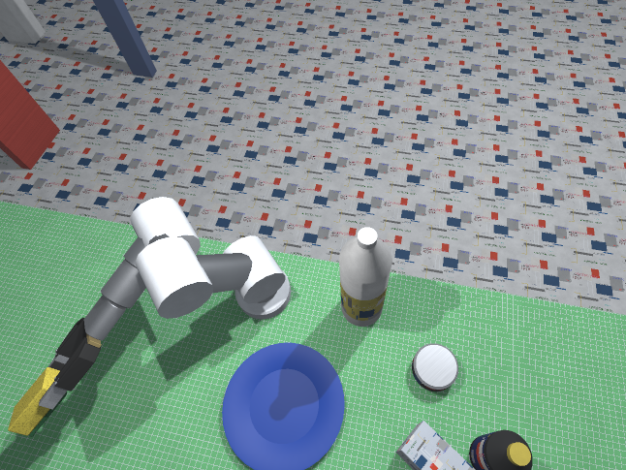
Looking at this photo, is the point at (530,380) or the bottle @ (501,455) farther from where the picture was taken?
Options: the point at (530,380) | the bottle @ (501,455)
the point at (530,380)
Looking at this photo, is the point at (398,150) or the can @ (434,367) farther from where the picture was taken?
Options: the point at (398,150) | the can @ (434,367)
the point at (398,150)
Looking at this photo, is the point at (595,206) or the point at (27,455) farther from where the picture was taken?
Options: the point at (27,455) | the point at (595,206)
the point at (595,206)
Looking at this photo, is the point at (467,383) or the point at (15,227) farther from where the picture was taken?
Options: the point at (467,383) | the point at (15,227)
the point at (15,227)
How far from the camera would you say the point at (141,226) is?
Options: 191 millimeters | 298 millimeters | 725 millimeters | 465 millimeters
725 millimeters
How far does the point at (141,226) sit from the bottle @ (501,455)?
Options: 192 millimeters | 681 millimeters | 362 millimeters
681 millimeters
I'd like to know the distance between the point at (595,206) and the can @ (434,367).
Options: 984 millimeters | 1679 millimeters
1679 millimeters
